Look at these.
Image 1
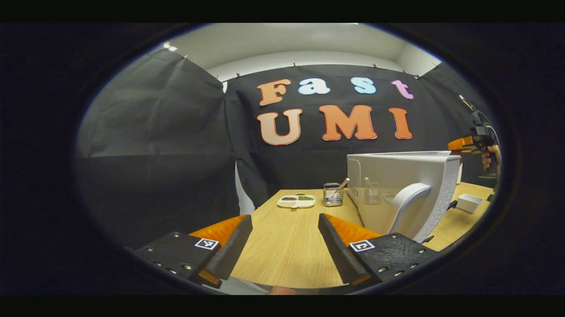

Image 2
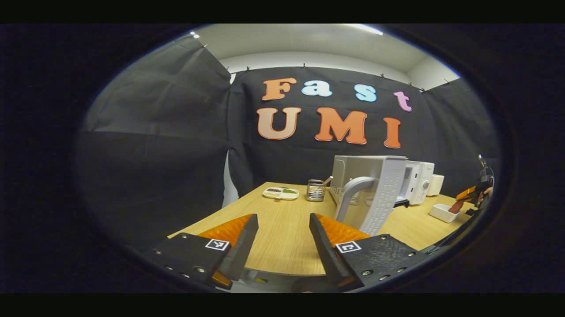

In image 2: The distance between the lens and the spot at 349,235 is 0.09 meters.
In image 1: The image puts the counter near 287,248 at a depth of 0.27 meters.
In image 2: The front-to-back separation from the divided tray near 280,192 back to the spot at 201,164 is 0.15 meters.
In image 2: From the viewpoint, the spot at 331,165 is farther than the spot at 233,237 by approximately 0.83 meters.
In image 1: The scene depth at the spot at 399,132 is 0.69 meters.
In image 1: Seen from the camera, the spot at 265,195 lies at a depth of 1.08 meters.
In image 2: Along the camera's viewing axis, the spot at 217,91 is 0.87 meters out.
